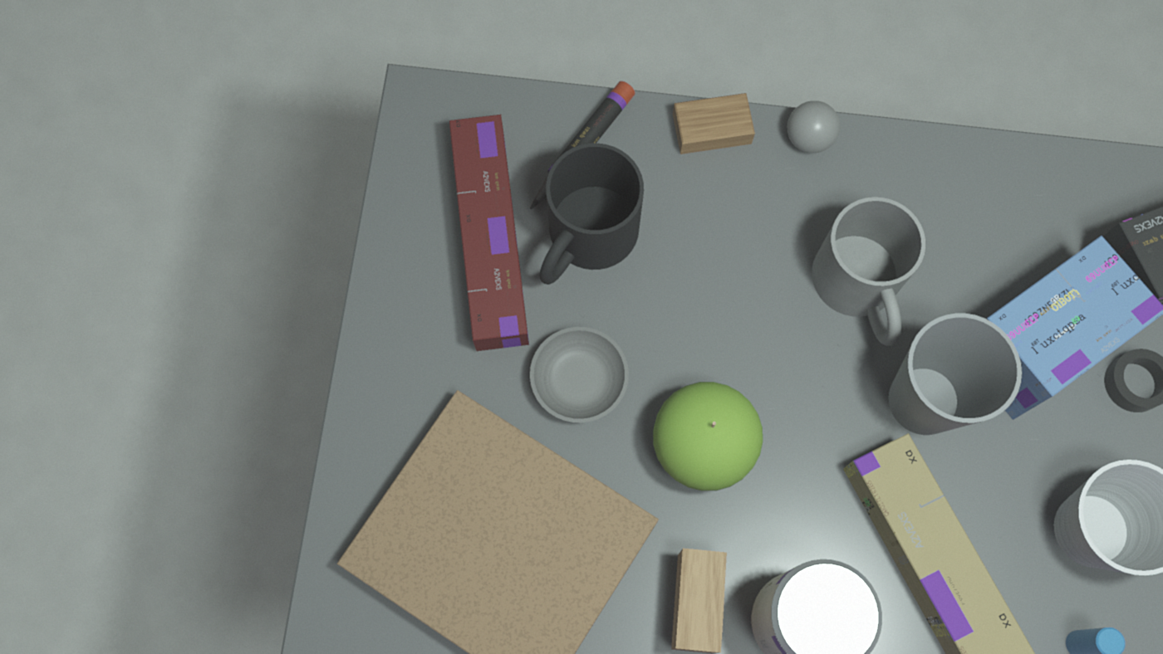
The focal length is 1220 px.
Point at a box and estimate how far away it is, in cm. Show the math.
Location: (498, 538)
Opposite edges: (396, 478), (602, 610)
Apparent size = sqrt((602 - 396)^2 + (610 - 478)^2) = 245 px
Real size ≈ 18.3 cm
Distance = focal length * real size / apparent size = 1220 * 18.3 / 245 = 91.1 cm
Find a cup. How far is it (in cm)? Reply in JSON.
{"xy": [1116, 519], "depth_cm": 93.2}
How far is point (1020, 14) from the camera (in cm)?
181.5
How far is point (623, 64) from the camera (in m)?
1.79
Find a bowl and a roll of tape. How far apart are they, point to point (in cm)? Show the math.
Bowl: pixel (579, 374), depth ≈ 96.5 cm
Roll of tape: pixel (1121, 388), depth ≈ 94.5 cm
Difference across the image ≈ 42.0 cm
Depth difference = 96.5 - 94.5 = 2.0 cm
Distance = sqrt(difference across the image^2 + depth difference^2) = sqrt(42.0^2 + 2.0^2) = 42.0 cm
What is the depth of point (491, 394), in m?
0.96
